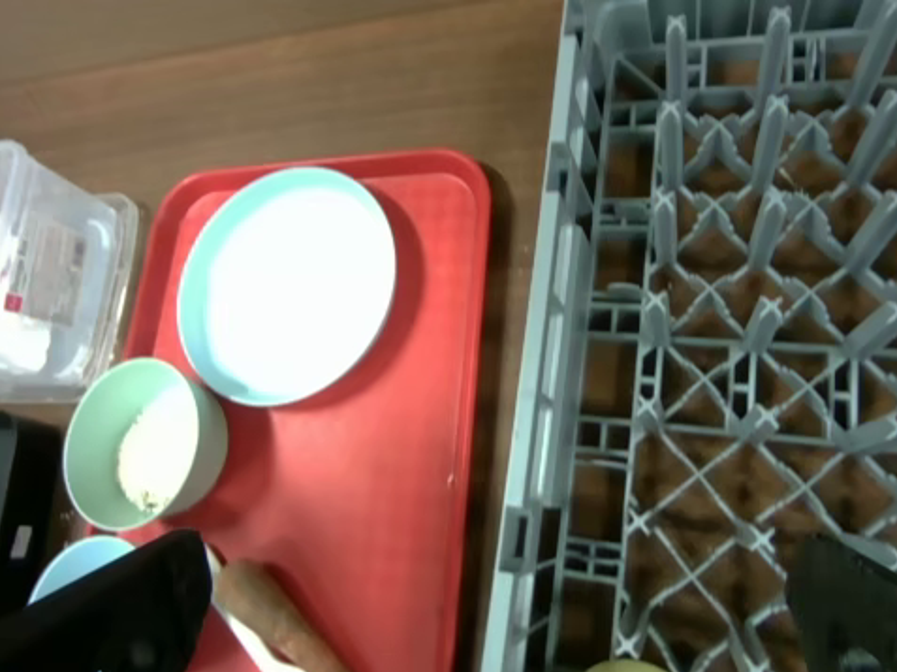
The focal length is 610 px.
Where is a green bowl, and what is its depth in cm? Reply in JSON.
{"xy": [138, 379], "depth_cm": 44.6}
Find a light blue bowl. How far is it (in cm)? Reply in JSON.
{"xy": [83, 552], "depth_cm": 40.9}
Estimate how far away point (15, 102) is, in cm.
63.4
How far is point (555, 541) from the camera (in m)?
0.358
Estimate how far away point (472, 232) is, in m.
0.432
